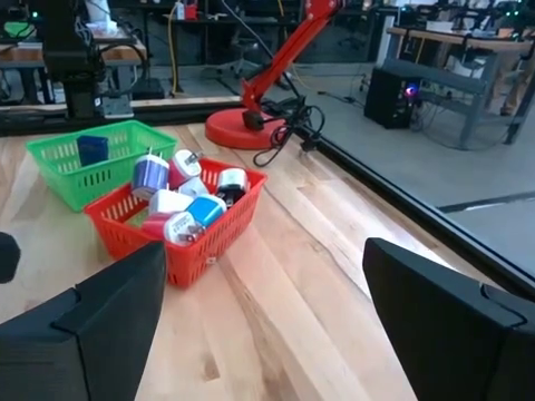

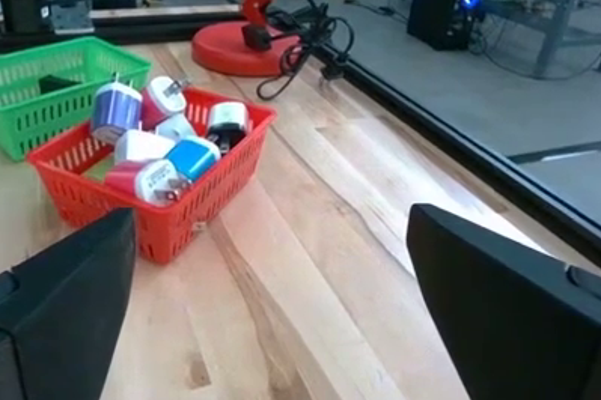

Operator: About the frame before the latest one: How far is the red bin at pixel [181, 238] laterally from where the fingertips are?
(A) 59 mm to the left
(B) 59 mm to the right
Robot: (A) 59 mm to the left
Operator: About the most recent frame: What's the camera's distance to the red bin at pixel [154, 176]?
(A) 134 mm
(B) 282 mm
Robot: (B) 282 mm
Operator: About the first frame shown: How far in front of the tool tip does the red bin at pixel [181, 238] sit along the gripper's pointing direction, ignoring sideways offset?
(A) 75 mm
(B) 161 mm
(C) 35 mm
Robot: (B) 161 mm
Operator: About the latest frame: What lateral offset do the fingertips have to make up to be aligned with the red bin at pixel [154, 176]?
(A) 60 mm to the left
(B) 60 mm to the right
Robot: (A) 60 mm to the left
